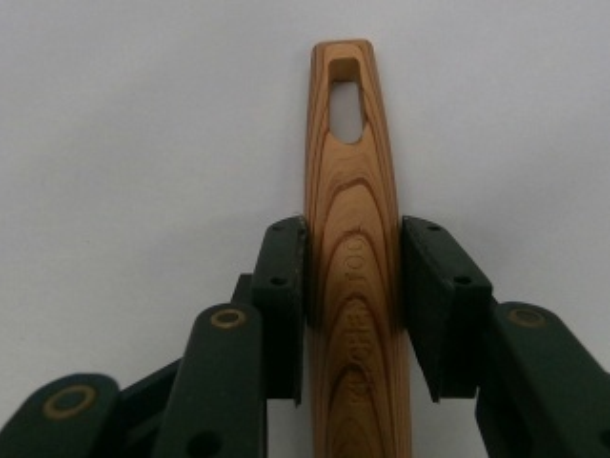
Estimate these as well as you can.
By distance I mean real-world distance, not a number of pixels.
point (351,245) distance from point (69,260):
7.5 centimeters.
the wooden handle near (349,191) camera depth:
8.7 centimeters.
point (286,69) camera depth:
10.9 centimeters.
